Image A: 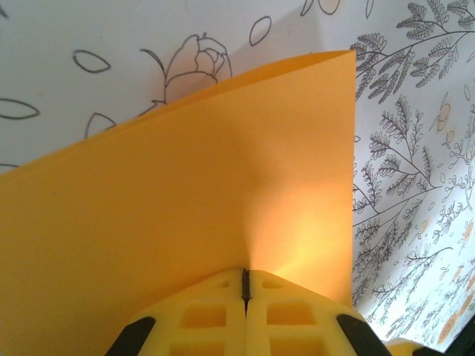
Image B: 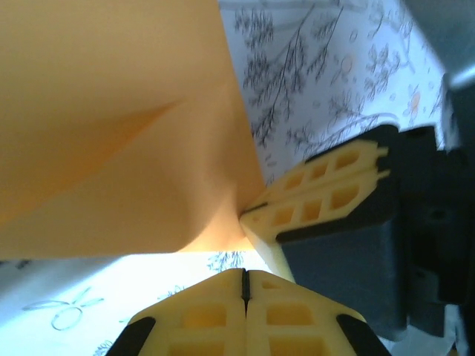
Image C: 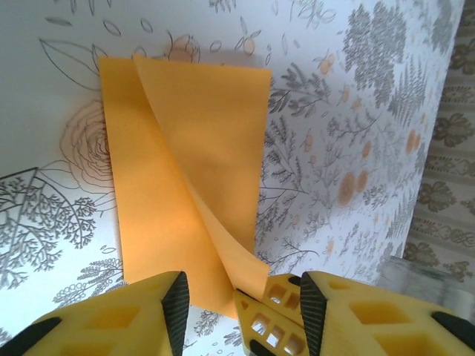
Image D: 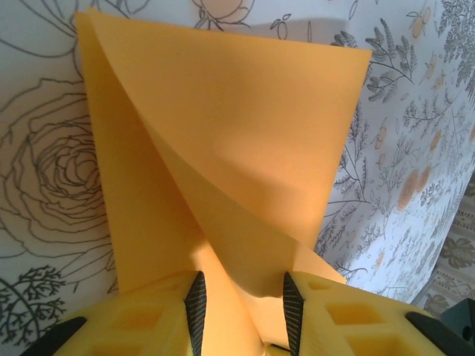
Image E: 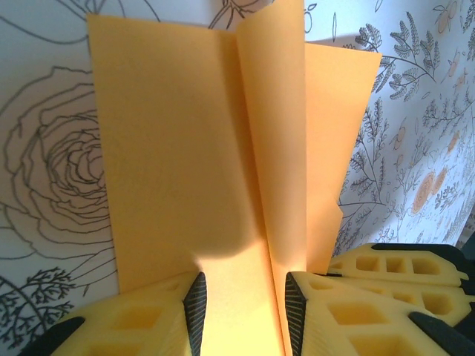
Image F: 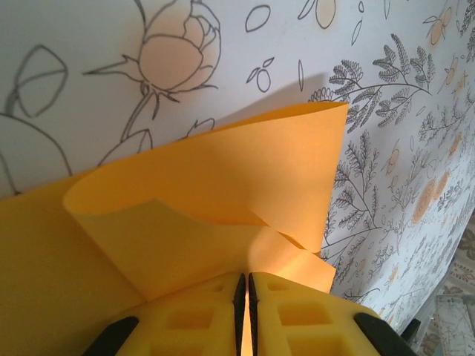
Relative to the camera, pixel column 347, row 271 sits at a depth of 16.2 centimeters.
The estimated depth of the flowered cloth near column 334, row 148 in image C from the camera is 27.7 centimeters.
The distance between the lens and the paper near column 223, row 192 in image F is 8.0 centimeters.
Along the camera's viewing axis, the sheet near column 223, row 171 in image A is 7.4 centimeters out.
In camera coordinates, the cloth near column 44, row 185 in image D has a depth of 6.0 centimeters.
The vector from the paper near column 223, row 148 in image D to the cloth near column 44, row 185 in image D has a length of 4.5 centimeters.
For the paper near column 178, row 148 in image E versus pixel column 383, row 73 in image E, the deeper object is pixel column 383, row 73 in image E.
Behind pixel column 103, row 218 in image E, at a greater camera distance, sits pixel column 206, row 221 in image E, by 2.0 centimeters.
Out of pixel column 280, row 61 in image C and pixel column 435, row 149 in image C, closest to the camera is pixel column 280, row 61 in image C.
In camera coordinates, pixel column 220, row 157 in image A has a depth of 7.2 centimeters.
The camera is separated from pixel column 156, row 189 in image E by 7.1 centimeters.
